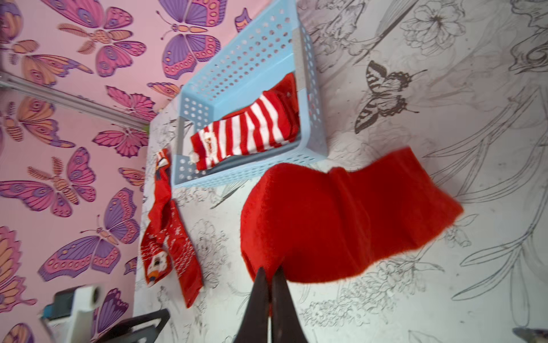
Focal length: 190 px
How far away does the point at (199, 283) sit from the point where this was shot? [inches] 15.1 in
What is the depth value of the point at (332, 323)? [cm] 23.0 cm
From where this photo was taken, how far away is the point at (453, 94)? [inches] 7.7 in
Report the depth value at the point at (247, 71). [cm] 37.6 cm
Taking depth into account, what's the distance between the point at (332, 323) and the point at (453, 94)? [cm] 26.9 cm
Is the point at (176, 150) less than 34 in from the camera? Yes
